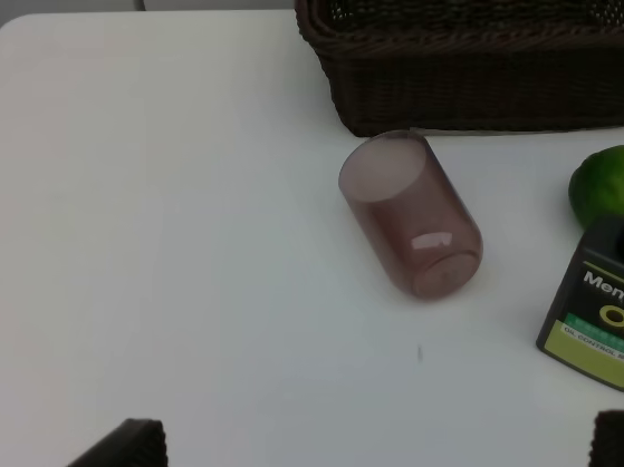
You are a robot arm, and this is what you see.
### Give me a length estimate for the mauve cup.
approx. 11.3 cm

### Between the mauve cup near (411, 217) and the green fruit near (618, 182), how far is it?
approx. 14.2 cm

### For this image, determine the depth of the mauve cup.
approx. 40.8 cm

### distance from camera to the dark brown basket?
approx. 48.0 cm

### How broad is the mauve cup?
approx. 6.1 cm

